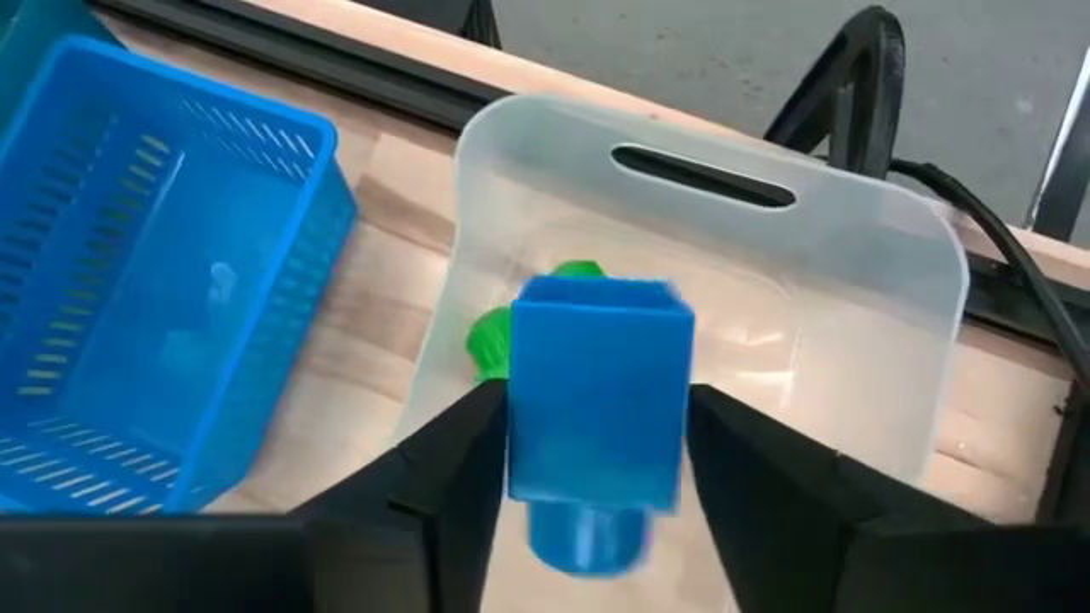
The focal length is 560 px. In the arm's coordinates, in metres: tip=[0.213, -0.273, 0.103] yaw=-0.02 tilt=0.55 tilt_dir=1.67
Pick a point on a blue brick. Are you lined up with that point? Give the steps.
Blue brick: pixel (600, 383)
Spot straight below the gripper: (599, 404)
Error right in the picture: about 0.000 m
Error up in the picture: about 0.003 m
Picture right, in the arm's axes = (cos(yaw), sin(yaw)) = (cos(-0.02), sin(-0.02)) = (1.000, -0.020)
Picture up, in the arm's axes = (-sin(yaw), cos(yaw)) = (0.020, 1.000)
Move = error right * picture right + error up * picture up = 0.000 * (1.000, -0.020) + 0.003 * (0.020, 1.000) = (0.000, 0.003) m
Goal = tip + move = (0.213, -0.273) + (0.000, 0.003) = (0.213, -0.270) m
Length of the move = sqrt(0.000^2 + 0.003^2) = 0.003 m
Lined up (within 0.02 m)? 0.003 < 0.02, so yes
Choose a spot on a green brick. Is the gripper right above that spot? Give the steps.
Green brick: pixel (491, 334)
Spot straight below the gripper: (599, 404)
Error right in the picture: about -0.036 m
Error up in the picture: about 0.026 m
Picture right, in the arm's axes = (cos(yaw), sin(yaw)) = (cos(-0.02), sin(-0.02)) = (1.000, -0.020)
Picture up, in the arm's axes = (-sin(yaw), cos(yaw)) = (0.020, 1.000)
Move = error right * picture right + error up * picture up = -0.036 * (1.000, -0.020) + 0.026 * (0.020, 1.000) = (-0.035, 0.027) m
Goal = tip + move = (0.213, -0.273) + (-0.035, 0.027) = (0.178, -0.246) m
Length of the move = sqrt((-0.035)^2 + 0.027^2) = 0.044 m
Lined up (within 0.02 m)? 0.044 >= 0.02, so no
